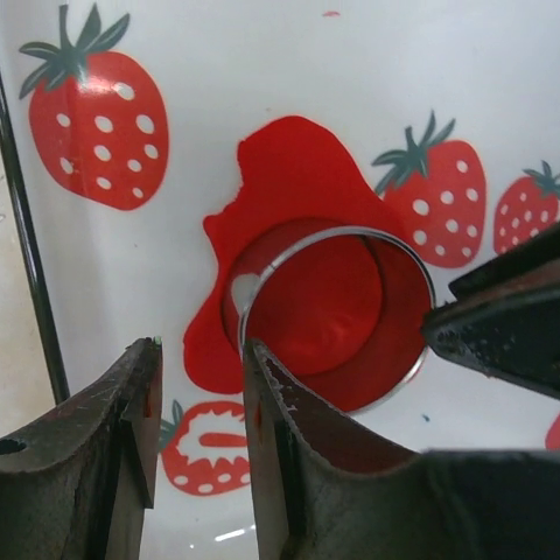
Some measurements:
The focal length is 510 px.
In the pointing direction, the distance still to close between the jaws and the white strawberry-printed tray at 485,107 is 3.9 in.
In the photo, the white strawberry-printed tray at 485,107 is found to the right of the gripper.
